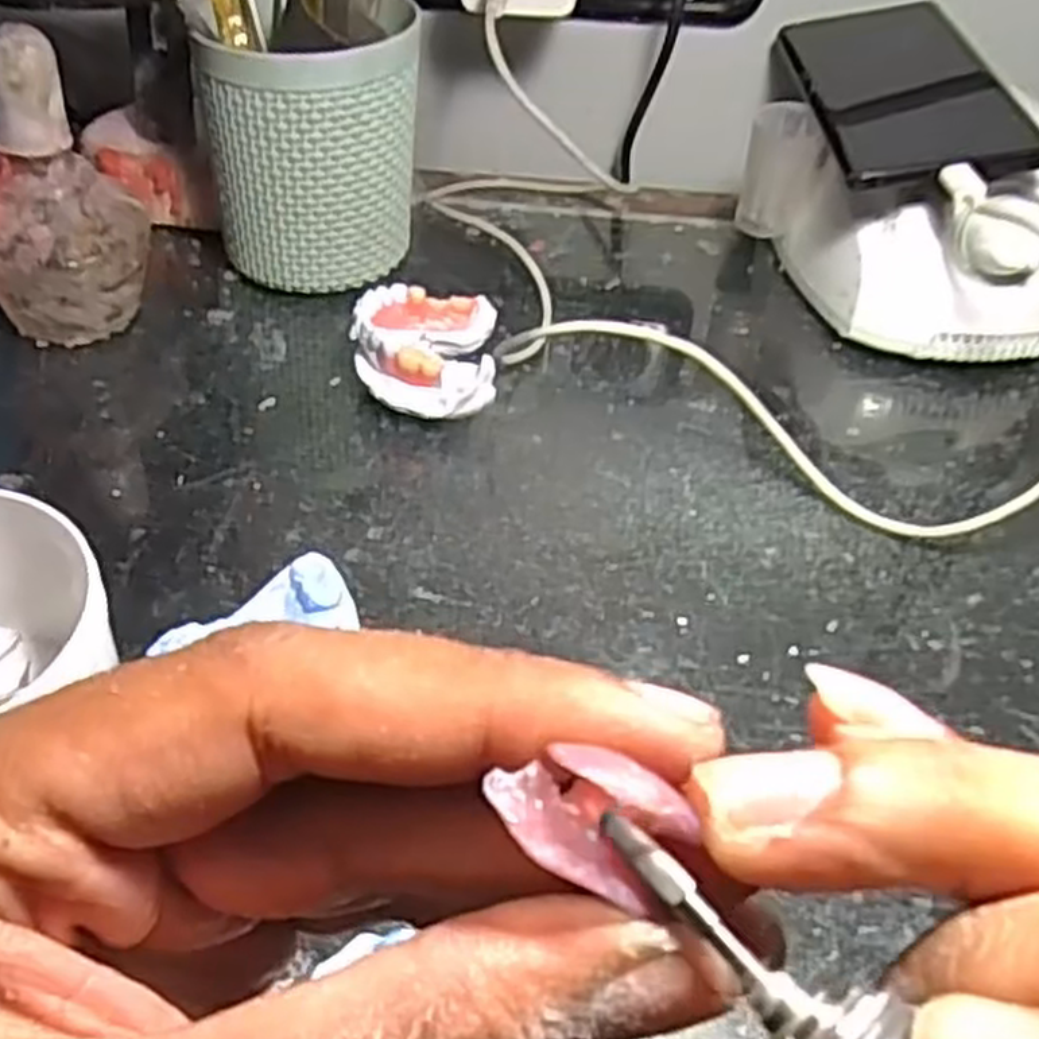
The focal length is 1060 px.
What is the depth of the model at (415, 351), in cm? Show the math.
Edge pixels: (353, 363), (497, 364)
True span ≈ 5.8 cm
Apparent span = √((497 − 353)² + (364 − 363)²) = 144 px
Depth = focal length × true span ÷ apparent span = 1060 × 5.8 ÷ 144 = 42.7 cm
